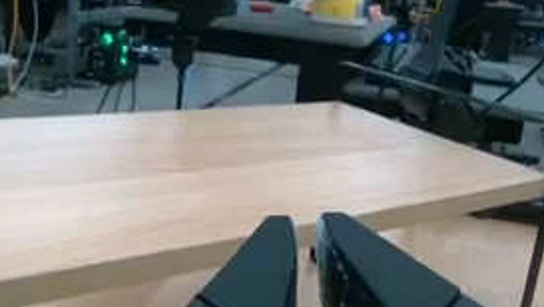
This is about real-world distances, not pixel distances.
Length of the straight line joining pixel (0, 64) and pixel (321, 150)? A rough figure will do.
4.85 metres.
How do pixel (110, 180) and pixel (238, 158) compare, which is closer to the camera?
Pixel (110, 180).
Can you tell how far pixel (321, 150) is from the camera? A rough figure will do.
0.40 metres.
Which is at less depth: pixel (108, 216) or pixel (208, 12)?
Pixel (108, 216).
